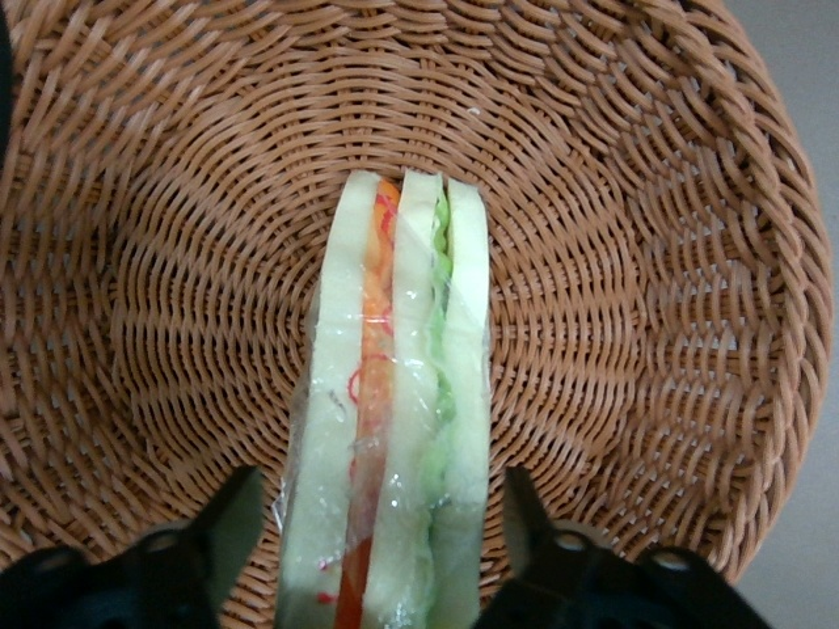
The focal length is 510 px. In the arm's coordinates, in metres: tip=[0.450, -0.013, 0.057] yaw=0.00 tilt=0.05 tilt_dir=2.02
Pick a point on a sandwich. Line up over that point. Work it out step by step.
Sandwich: pixel (393, 433)
Spot straight below the gripper: (385, 484)
Gap right in the picture ≈ 0.006 m
Gap up in the picture ≈ 0.031 m
Picture right, in the arm's axes = (cos(yaw), sin(yaw)) = (cos(0.00), sin(0.00)) = (1.000, 0.000)
Picture up, in the arm's axes = (-sin(yaw), cos(yaw)) = (0.000, 1.000)
Move = gap right * picture right + gap up * picture up = 0.006 * (1.000, 0.000) + 0.031 * (0.000, 1.000) = (0.006, 0.031) m
Target = tip + move = (0.450, -0.013) + (0.006, 0.031) = (0.456, 0.018) m
Distance to move = sqrt(0.006^2 + 0.031^2) = 0.032 m
Already lined up (within 0.02 m)? 0.032 >= 0.02, so no
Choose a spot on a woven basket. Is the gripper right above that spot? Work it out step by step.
Woven basket: pixel (629, 262)
Spot straight below the gripper: (385, 484)
Gap right in the picture ≈ 0.091 m
Gap up in the picture ≈ 0.070 m
Picture right, in the arm's axes = (cos(yaw), sin(yaw)) = (cos(0.00), sin(0.00)) = (1.000, 0.000)
Picture up, in the arm's axes = (-sin(yaw), cos(yaw)) = (0.000, 1.000)
Move = gap right * picture right + gap up * picture up = 0.091 * (1.000, 0.000) + 0.070 * (0.000, 1.000) = (0.091, 0.070) m
Target = tip + move = (0.450, -0.013) + (0.091, 0.070) = (0.541, 0.057) m
Distance to move = sqrt(0.091^2 + 0.070^2) = 0.115 m
Lined up (within 0.02 m)? 0.115 >= 0.02, so no
